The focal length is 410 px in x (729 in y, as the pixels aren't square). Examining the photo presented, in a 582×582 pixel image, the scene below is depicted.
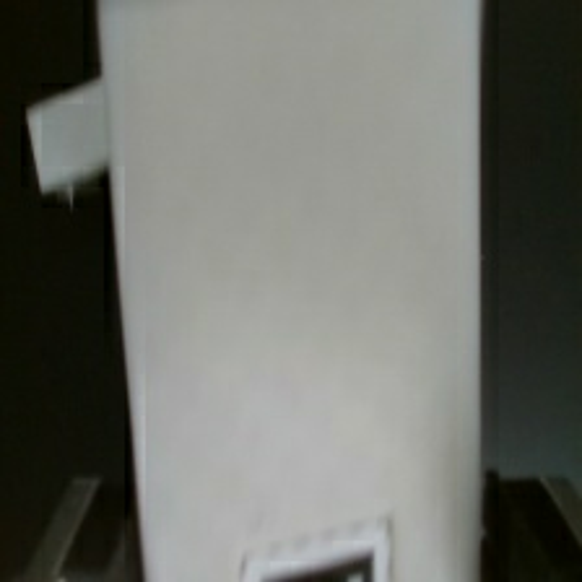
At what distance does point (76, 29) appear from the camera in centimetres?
21.6

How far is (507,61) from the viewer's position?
0.736ft

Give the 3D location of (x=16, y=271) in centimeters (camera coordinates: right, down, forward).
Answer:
(-15.4, -0.5, 22.8)

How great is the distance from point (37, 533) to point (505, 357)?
282mm

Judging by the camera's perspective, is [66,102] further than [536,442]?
No

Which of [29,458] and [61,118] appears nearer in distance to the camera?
[61,118]

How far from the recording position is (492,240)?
234 mm

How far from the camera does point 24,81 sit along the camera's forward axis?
0.22m

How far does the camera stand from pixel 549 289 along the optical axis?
237 mm

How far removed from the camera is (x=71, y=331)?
232 millimetres

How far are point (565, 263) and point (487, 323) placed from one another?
0.05m

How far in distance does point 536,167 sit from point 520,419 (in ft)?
0.27

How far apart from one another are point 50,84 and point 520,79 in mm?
253

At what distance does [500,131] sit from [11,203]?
26.9 centimetres

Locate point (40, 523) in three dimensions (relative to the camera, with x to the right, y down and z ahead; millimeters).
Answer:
(-151, 79, 243)

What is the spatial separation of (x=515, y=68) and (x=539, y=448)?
0.413ft

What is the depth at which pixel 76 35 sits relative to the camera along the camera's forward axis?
0.22m

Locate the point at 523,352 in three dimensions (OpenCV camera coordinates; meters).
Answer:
(0.133, 0.022, 0.240)

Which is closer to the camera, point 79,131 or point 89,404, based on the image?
point 79,131

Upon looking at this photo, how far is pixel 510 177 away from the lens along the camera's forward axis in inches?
9.07

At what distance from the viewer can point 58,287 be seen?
0.753ft
